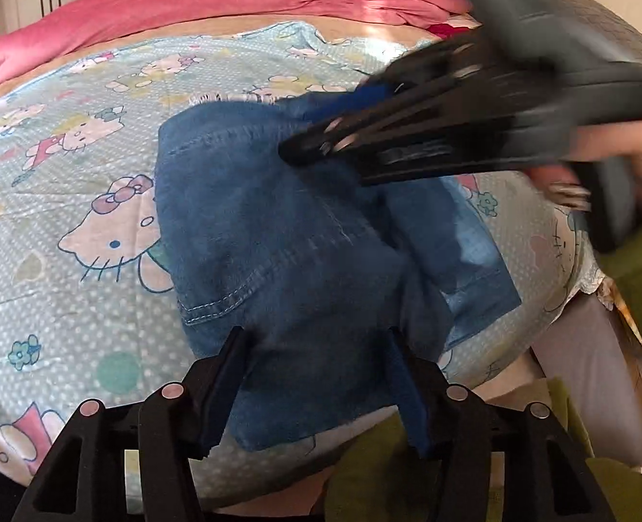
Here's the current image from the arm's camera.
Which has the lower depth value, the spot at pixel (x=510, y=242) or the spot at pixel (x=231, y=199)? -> The spot at pixel (x=231, y=199).
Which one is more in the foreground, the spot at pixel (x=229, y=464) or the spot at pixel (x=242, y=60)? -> The spot at pixel (x=229, y=464).
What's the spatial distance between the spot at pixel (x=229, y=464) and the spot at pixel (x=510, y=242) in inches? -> 9.3 in.
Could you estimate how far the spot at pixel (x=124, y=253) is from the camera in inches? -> 5.4 in.
